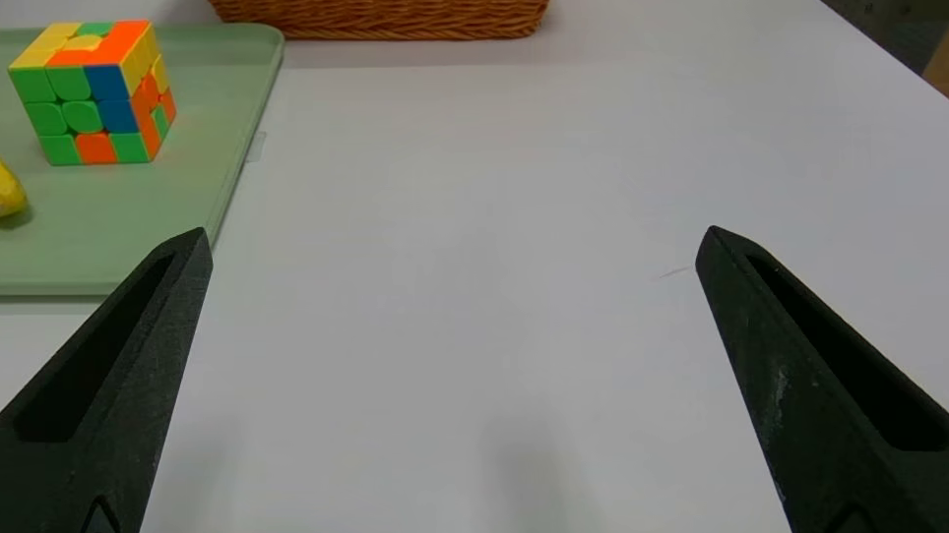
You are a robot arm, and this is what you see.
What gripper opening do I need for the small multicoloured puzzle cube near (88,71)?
7.3 centimetres

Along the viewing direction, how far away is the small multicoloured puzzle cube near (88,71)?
That's 29.8 centimetres.

